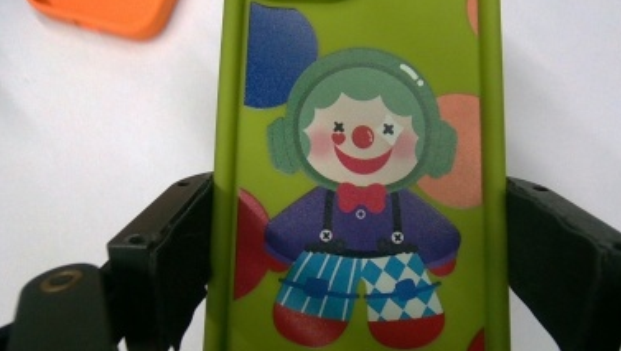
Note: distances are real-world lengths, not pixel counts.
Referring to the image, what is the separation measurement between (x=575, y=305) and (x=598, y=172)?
0.127 metres

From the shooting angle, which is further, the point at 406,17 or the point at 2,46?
the point at 2,46

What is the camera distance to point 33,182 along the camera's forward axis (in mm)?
174

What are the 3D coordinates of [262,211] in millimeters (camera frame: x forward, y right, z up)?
(79, -10, -8)

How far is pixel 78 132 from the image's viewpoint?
0.176 m

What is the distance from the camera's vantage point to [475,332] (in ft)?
0.243

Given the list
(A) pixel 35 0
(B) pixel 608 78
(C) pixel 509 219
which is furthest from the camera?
(A) pixel 35 0

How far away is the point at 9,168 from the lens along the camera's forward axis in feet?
0.577

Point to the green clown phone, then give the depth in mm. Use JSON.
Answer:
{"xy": [358, 173], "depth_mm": 78}

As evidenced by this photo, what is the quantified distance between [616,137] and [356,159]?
149 mm

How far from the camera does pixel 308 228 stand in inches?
3.06

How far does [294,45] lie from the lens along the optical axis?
0.081 metres

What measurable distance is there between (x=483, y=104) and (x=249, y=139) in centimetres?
5.2

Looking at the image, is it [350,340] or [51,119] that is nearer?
[350,340]

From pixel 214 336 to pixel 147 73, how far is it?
0.483 ft

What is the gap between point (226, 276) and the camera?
7.8 cm

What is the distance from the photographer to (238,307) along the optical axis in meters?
0.078

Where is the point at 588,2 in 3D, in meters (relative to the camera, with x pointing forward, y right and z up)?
(0.168, 0.136, 0.085)
